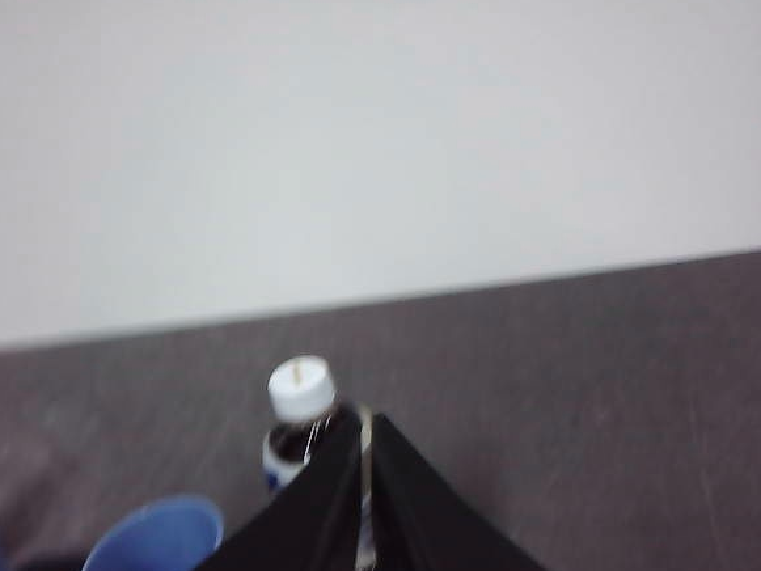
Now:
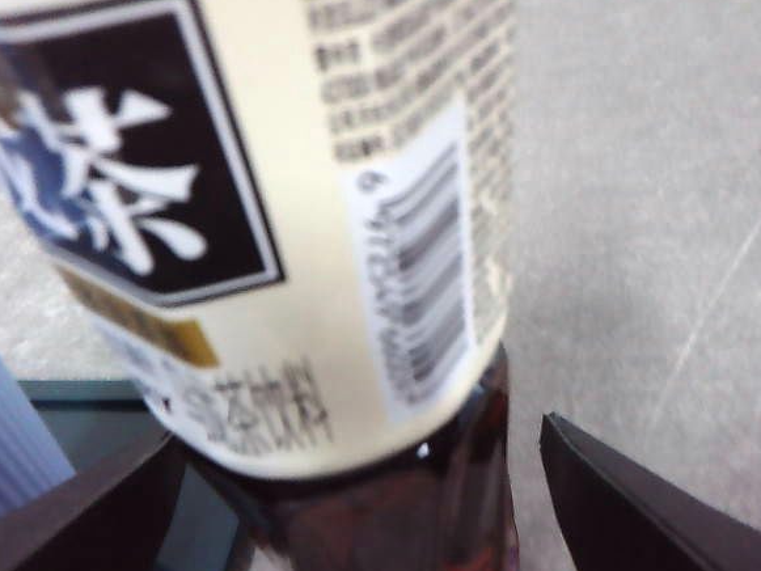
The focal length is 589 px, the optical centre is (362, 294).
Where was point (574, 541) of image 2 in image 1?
on the gripper
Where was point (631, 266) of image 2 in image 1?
[497, 493]
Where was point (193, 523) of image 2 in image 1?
out of view
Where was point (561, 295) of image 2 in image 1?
hidden
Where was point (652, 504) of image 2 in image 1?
on the gripper
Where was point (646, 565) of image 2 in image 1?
on the gripper
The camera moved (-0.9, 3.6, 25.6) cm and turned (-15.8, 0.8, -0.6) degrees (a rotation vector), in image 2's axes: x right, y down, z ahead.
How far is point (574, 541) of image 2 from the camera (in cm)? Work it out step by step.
In image 1: it moves with the camera, so can't triangulate
Depth ≈ 10.7 cm
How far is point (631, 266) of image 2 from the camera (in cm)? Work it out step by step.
In image 1: (497, 493)
Lens distortion: small
Corrected for the turn = (497, 493) rotated by (15.8, -0.8, 0.6) degrees = (480, 324)
Parallax in x = 480 - 631 = -151 px
Pixels from centre = 480 - 362 = 118 px
Depth = (focal length * move right - pixels from centre * move ahead) / parallax = (589 * (-0.9) - 118 * 25.6) / (-151) = (-530.1 - 3020.8) / (-151) = -3550.9 / (-151) = 23.5 cm
